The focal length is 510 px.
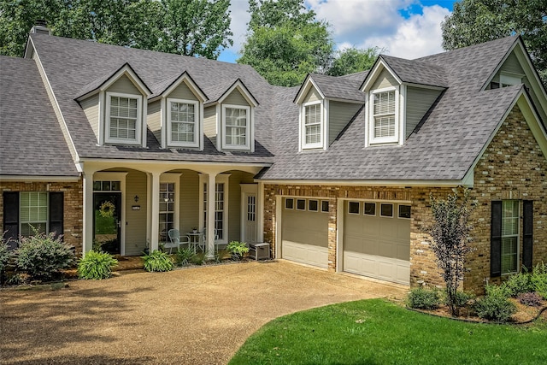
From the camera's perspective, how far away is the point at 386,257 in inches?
567

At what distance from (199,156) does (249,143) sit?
95.7 inches

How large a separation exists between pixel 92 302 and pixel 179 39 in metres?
27.3

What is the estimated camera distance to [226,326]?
982 cm

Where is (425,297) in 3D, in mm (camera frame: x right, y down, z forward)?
(3321, 2507, 11234)

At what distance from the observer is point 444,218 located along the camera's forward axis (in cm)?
1086

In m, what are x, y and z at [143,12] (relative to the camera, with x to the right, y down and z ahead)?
(-8.32, -10.85, 32.75)

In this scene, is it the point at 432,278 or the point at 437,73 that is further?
the point at 437,73

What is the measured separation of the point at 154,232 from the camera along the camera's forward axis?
53.7ft

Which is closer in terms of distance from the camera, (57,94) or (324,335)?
(324,335)

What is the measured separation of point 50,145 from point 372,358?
12308mm

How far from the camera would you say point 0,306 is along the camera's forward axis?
11.1 meters

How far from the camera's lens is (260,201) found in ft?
62.2

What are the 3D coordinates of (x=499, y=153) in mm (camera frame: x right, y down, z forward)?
(5688, -731, 12914)

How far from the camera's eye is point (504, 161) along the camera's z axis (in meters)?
13.0

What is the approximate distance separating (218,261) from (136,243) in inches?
132

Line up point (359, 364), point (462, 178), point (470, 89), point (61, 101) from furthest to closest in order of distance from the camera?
point (61, 101)
point (470, 89)
point (462, 178)
point (359, 364)

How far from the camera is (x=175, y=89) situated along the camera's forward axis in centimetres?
1702

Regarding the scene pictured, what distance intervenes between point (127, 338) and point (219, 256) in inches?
346

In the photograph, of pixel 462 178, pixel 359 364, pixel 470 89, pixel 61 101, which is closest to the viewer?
pixel 359 364

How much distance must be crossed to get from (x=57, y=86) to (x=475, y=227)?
45.8 feet

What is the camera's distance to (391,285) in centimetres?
1400

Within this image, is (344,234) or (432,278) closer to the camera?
(432,278)
